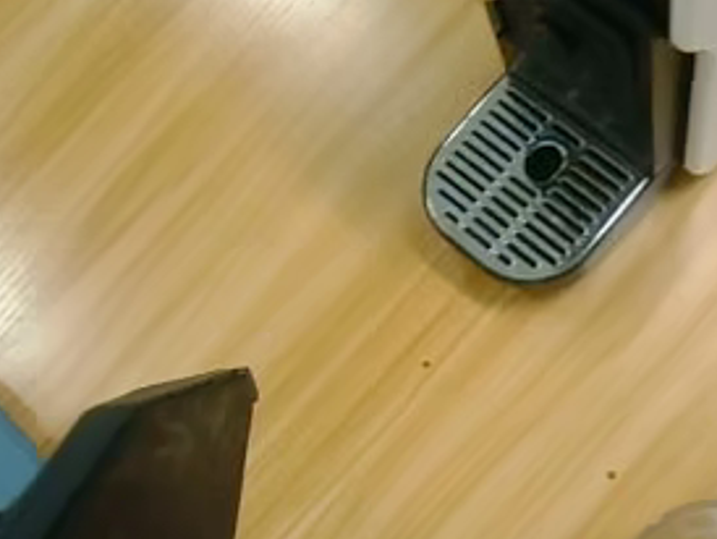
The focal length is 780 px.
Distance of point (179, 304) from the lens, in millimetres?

407mm

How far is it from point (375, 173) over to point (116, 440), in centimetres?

31.4cm

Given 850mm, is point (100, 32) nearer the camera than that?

yes

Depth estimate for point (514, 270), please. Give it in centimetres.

33.0cm

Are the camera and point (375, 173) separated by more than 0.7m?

no

